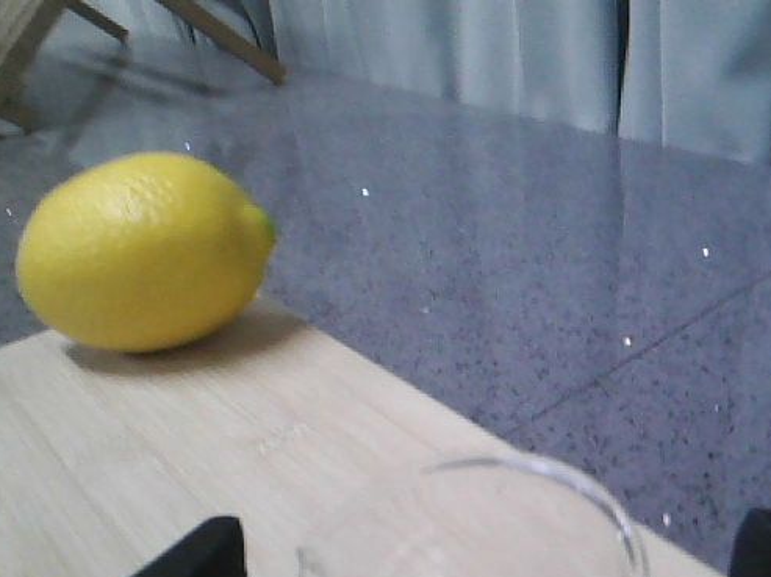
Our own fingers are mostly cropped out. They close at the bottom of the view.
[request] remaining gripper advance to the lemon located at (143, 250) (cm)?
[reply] 14.3 cm.
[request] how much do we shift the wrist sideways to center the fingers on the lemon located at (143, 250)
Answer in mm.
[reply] Left by 111 mm.
